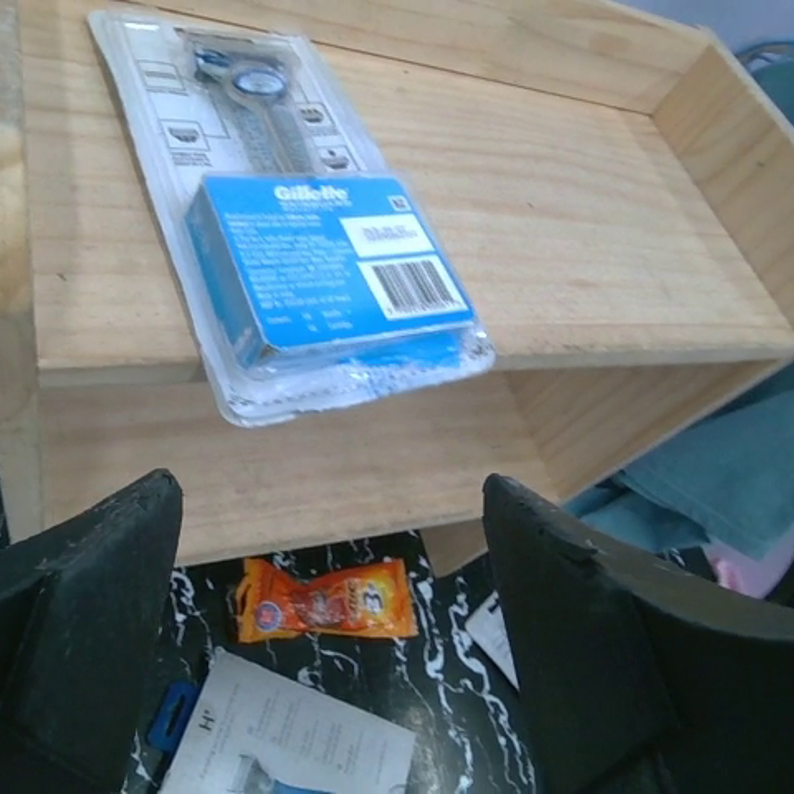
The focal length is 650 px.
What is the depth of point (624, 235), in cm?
32.7
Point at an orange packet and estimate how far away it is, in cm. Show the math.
Location: (353, 602)
Edge pixels: (237, 601), (409, 595)
Size in the image = sqrt((409 - 237)^2 + (601 - 595)^2) = 172 px
Actual size ≈ 16.8 cm
Depth = focal length * actual size / size in the image = 650 * 16.8 / 172 = 63.5 cm
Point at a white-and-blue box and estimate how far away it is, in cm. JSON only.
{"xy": [328, 265], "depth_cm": 21.0}
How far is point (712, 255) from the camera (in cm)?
35.1
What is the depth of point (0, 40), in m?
0.169
